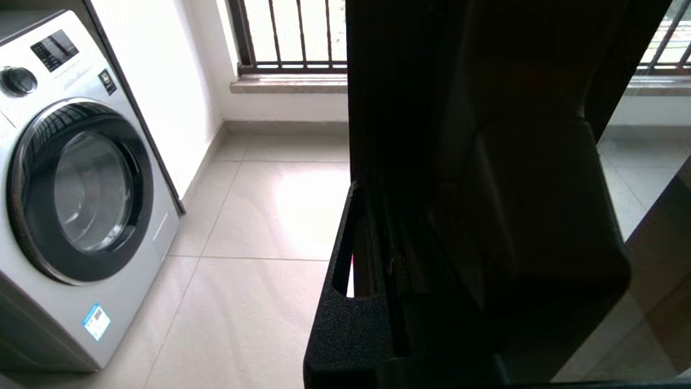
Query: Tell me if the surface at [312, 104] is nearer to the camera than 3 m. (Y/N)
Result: Y
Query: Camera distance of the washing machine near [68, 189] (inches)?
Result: I'd estimate 35.6 in.
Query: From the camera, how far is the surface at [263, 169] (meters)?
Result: About 1.791 m.
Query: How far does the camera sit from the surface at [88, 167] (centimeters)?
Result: Maybe 96.6 cm.
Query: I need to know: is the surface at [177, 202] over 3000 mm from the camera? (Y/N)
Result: N
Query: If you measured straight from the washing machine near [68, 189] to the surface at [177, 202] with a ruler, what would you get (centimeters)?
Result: Close to 62.2 cm.
